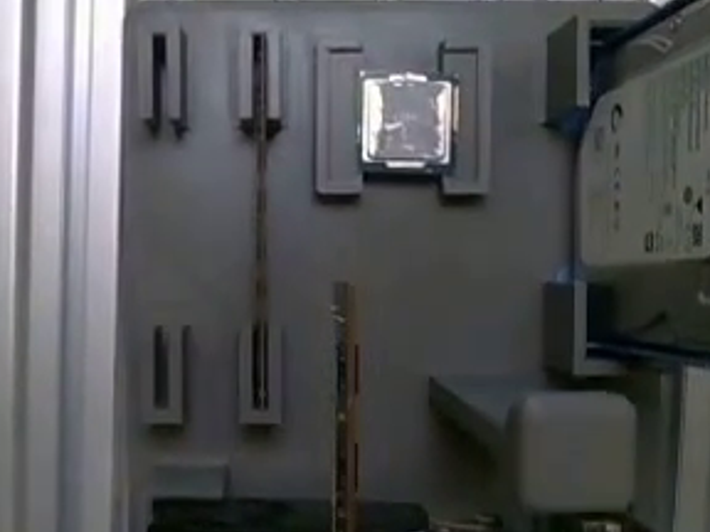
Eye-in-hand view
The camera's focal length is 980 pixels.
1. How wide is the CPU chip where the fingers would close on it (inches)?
1.4 inches.
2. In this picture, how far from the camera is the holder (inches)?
14.4 inches.
